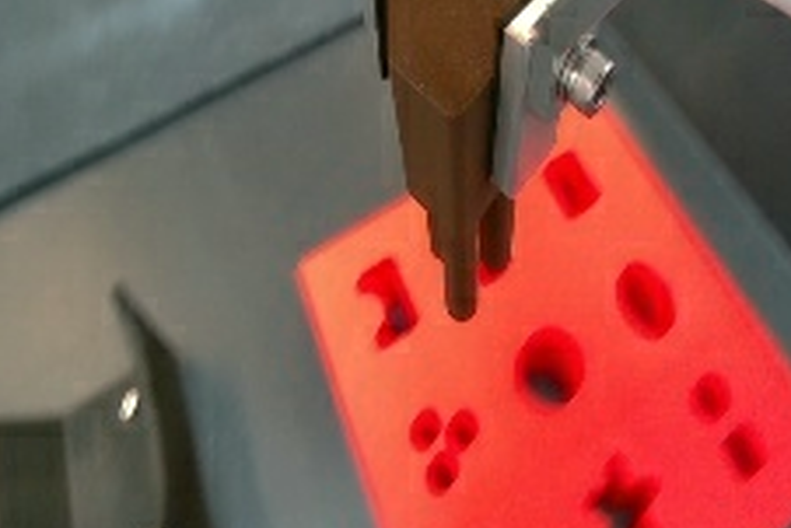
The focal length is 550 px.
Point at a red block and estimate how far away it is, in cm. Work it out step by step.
Position in the image: (572, 466)
Opposite edges: (378, 519), (730, 277)
Size in the image = sqrt((730 - 378)^2 + (519 - 277)^2) = 427 px
Physical size ≈ 22.8 cm
Distance = focal length * physical size / size in the image = 550 * 22.8 / 427 = 29.4 cm
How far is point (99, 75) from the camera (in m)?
0.461
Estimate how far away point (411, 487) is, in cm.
28.6
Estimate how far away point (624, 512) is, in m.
0.297
